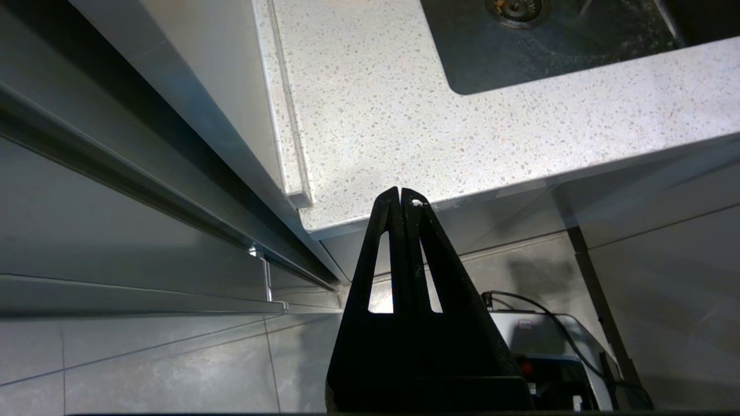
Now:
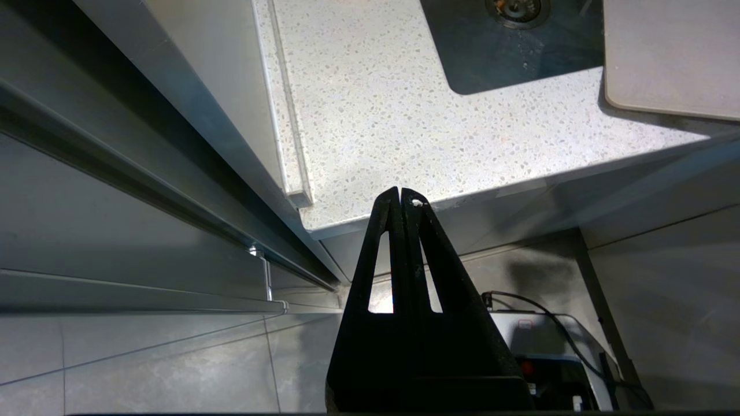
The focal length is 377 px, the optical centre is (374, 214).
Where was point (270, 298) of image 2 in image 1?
[270, 298]
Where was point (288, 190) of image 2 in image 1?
[287, 191]
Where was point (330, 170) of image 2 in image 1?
[330, 171]
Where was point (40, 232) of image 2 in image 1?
[38, 235]
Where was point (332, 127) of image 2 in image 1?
[331, 128]
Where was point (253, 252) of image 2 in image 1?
[253, 252]
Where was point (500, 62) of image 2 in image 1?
[500, 62]
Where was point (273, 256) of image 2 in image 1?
[272, 257]
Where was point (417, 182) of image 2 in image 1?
[417, 182]
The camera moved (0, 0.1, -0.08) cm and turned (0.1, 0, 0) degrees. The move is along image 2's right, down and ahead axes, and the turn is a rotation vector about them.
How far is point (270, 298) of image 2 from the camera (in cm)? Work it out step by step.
Match in image 1: (270, 298)
Lens distortion: small
With the camera's turn undone = (270, 298) rotated by (-0.1, 0, 0) degrees = (270, 299)
Disparity in y = 299 - 298 = 1 px, too small to triangulate
Depth by eye: about 38.2 cm
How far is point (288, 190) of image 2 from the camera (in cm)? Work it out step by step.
Match in image 1: (287, 191)
Lens distortion: small
With the camera's turn undone = (287, 191) rotated by (-0.1, 0, 0) degrees = (287, 192)
Disparity in y = 192 - 190 = 2 px, too small to triangulate
Depth by eye: about 30.4 cm
